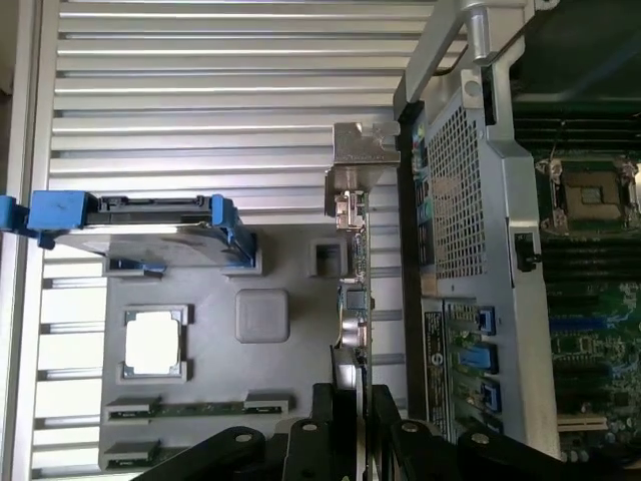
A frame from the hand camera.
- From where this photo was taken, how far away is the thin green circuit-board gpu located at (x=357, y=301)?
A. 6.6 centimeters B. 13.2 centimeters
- B.
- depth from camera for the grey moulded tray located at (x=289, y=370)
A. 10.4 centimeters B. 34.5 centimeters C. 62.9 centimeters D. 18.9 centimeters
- B.
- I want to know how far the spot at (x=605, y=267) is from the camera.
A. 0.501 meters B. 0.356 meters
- B.
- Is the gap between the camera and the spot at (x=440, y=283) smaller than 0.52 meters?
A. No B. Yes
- B.
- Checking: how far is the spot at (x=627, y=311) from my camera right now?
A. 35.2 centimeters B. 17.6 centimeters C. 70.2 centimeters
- A.
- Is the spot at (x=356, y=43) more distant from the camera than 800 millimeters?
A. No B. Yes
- A.
